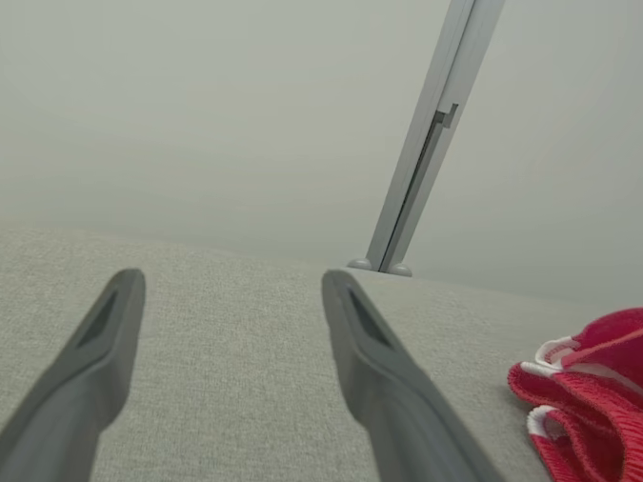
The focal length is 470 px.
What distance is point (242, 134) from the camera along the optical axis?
27.18 inches

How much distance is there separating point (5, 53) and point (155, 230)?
1.092 ft

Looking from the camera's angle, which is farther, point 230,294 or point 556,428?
point 230,294

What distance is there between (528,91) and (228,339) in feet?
2.009

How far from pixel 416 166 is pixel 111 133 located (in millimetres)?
471

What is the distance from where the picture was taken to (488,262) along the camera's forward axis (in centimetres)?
84.5

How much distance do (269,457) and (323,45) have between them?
0.566 metres

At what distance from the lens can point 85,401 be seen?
0.066m

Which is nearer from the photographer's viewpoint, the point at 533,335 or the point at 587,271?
the point at 533,335

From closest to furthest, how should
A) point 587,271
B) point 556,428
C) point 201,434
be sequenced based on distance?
point 201,434, point 556,428, point 587,271

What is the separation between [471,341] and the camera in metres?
0.388

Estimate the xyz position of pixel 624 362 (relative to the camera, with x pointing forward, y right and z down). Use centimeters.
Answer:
(28.1, 16.6, 6.7)

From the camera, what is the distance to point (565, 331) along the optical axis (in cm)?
45.2

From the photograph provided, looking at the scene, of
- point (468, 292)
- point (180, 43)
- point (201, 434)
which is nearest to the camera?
point (201, 434)

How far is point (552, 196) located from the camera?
80.2 cm

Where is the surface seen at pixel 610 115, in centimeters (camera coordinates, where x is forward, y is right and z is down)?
(75.3, 42.0, -18.5)

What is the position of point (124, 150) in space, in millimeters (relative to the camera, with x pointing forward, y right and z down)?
(677, -300, -139)

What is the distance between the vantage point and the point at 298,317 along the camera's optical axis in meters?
0.360

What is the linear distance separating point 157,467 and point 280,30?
58.0 cm

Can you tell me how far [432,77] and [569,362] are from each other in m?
0.501

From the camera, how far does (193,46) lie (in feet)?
2.063

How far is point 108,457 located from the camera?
21.0 centimetres

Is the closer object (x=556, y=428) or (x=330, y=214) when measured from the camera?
(x=556, y=428)
